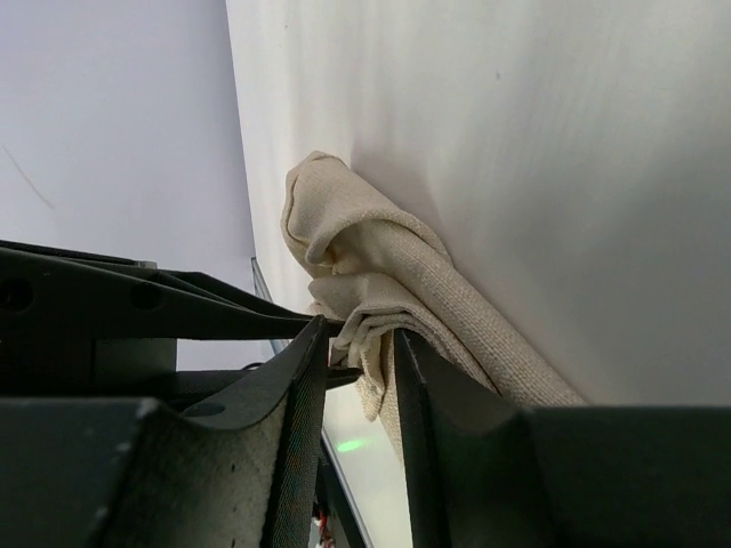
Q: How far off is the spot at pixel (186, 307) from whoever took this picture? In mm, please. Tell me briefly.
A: The depth is 139 millimeters.
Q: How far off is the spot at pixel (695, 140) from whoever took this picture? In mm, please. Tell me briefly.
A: The depth is 64 millimeters.
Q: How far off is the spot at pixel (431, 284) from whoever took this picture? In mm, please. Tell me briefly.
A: The depth is 127 millimeters.
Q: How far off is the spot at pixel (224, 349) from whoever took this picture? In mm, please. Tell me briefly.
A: The depth is 672 millimeters.
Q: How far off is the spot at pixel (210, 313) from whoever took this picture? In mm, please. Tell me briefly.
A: The depth is 143 millimeters.
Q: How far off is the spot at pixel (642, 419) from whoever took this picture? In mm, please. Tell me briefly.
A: The depth is 33 millimeters.
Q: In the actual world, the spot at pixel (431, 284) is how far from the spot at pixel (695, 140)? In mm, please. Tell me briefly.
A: It's about 73 millimeters.
